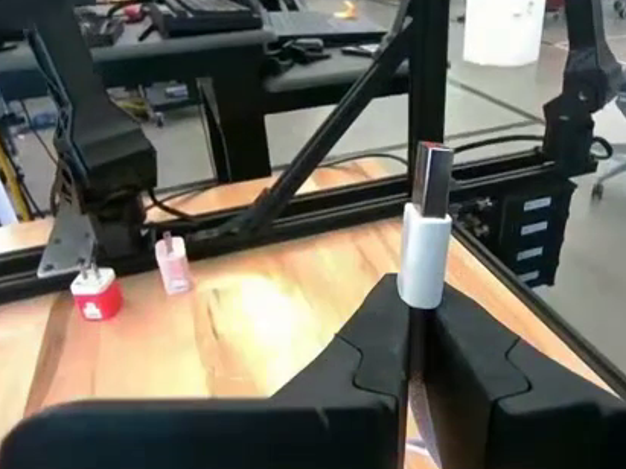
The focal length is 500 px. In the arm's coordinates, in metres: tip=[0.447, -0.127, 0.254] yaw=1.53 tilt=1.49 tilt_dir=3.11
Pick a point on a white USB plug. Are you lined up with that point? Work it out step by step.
White USB plug: pixel (421, 242)
Going straight down, the gripper lands: below the picture
Error right in the picture ≈ 0.000 m
Error up in the picture ≈ -0.011 m (measured parallel to the ground, though from here the point appears above the landing spot)
Picture right, in the arm's axes = (cos(yaw), sin(yaw)) = (cos(1.53), sin(1.53)) = (0.041, 0.999)
Picture up, in the arm's axes = (-sin(yaw), cos(yaw)) = (-0.999, 0.041)
Move = error right × picture right + error up × picture up = 0.000 × (0.041, 0.999) + (-0.011) × (-0.999, 0.041) = (0.011, 0.000) m
Target = tip + move = (0.447, -0.127) + (0.011, 0.000) = (0.458, -0.127) m
Length of the move = √(0.011² + 0.000²) = 0.011 m
Lined up (within 0.02 m)? 0.011 < 0.02, so yes
